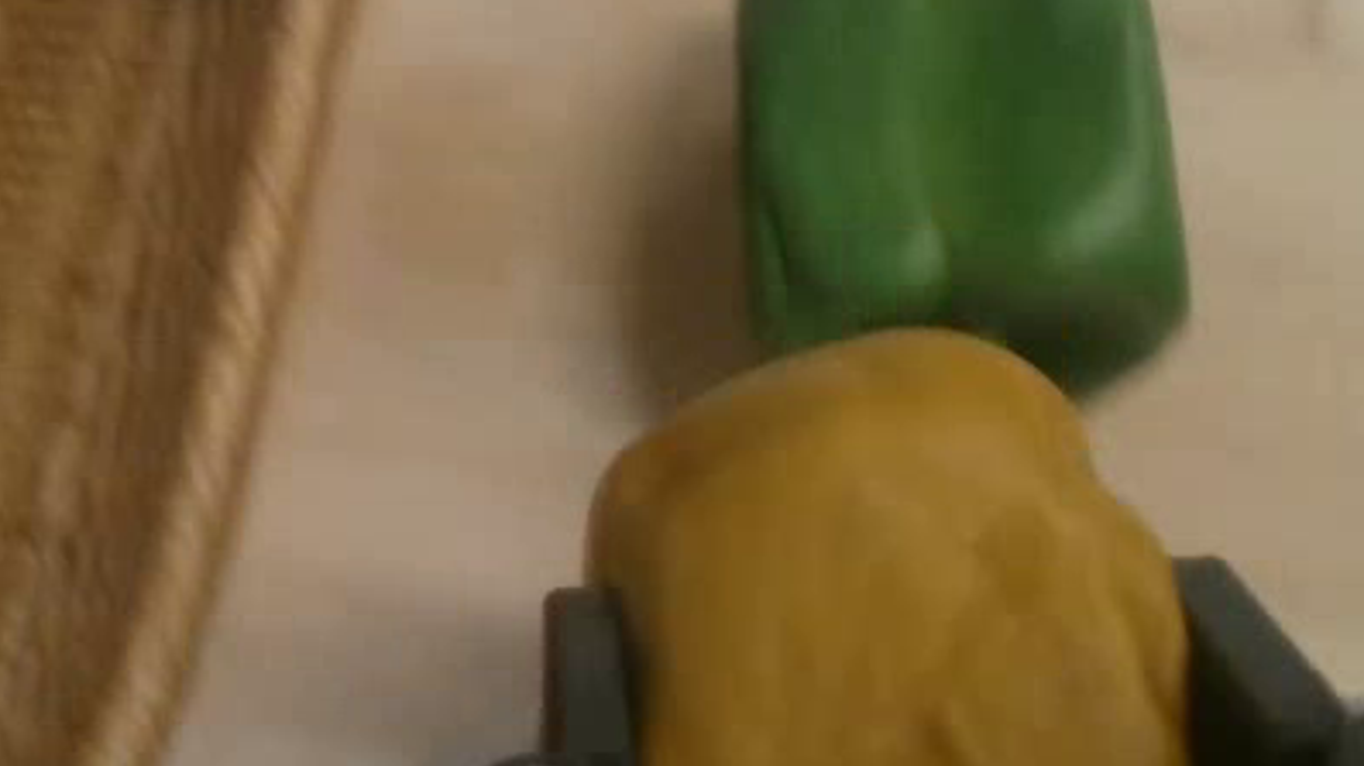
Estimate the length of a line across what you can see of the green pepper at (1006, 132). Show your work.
True span ~ 5.8 cm
Edges: (743, 147), (1165, 123)
Span in pixels = sqrt((1165 - 743)**2 + (147 - 123)**2) = 423 px
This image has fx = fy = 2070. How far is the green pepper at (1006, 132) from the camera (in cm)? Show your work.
Depth = focal length * true span / span in pixels = 2070 * 5.8 / 423 = 28.4 cm
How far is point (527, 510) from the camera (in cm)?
33.8
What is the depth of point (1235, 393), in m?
0.332
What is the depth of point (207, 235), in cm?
35.6
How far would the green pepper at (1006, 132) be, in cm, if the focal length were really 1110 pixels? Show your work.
Depth = focal length * true span / span in pixels = 1110 * 5.8 / 423 = 15.2 cm
